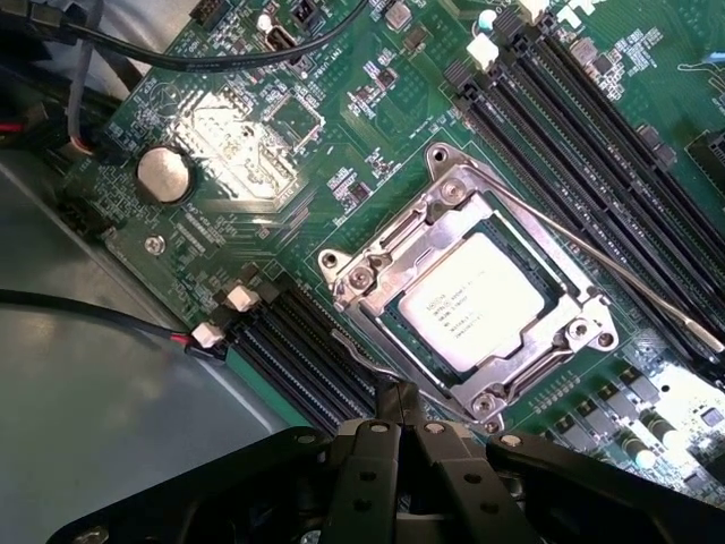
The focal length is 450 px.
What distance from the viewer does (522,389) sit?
17.1cm

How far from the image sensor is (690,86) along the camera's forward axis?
15.0 centimetres

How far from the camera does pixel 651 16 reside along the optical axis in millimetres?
146

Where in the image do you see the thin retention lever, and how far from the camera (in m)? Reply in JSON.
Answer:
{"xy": [613, 265], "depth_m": 0.161}

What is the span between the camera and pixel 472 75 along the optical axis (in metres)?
0.151

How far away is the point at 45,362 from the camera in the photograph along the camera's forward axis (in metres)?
0.176

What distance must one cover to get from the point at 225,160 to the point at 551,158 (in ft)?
0.385

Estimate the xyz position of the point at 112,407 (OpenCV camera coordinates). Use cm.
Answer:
(-10.1, 5.3, 17.8)

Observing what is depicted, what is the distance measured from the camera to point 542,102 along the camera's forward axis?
151 millimetres

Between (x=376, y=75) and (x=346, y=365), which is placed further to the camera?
(x=346, y=365)

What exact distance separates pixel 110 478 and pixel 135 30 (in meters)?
0.183

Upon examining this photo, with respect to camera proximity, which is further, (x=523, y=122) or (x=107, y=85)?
(x=107, y=85)

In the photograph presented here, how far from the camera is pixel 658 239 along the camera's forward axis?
15.8 centimetres

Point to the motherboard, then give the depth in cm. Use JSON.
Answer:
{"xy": [283, 149], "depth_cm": 16.5}

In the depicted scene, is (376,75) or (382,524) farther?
(376,75)

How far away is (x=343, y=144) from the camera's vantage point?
0.163 metres

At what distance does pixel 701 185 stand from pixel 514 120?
0.071 metres

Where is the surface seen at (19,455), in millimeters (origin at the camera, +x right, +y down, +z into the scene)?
(-145, 75, 186)

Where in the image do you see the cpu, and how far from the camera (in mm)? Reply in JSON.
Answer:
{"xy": [475, 305], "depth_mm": 163}

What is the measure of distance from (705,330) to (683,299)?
0.014 m
